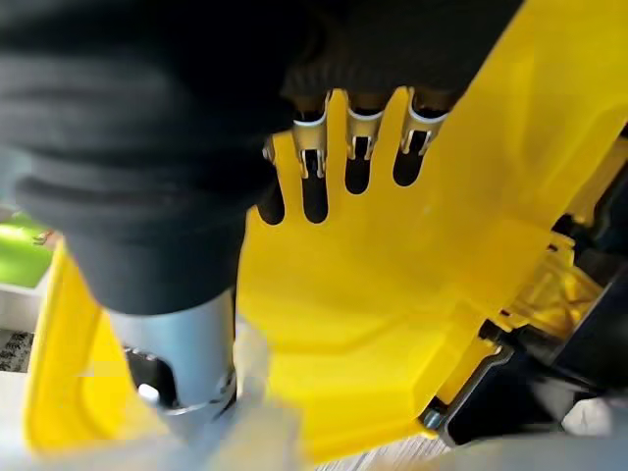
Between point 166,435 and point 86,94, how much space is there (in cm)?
10.5

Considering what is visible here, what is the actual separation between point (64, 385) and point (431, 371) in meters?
0.255

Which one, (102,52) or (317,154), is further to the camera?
(317,154)

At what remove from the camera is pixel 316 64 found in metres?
0.063

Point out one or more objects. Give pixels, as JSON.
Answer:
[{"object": "yellow lid", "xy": [392, 286]}]

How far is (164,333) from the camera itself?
7.1 centimetres

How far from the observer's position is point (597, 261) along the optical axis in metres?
0.219

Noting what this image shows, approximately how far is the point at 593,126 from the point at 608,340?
151mm

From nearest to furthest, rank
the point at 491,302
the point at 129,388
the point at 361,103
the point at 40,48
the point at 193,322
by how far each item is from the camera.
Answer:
the point at 40,48 < the point at 193,322 < the point at 361,103 < the point at 129,388 < the point at 491,302

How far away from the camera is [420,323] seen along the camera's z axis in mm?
245

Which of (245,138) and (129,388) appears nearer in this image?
(245,138)

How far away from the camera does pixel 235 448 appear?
0.109 meters

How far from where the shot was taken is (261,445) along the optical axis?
117mm

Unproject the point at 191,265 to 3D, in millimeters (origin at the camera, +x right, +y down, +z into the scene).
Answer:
(-22, 3, 64)

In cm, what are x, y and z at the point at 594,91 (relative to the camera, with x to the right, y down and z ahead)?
(20.5, -11.0, 21.0)

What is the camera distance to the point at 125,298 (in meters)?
0.065

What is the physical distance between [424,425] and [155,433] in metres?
0.231

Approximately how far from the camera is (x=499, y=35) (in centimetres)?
6.2
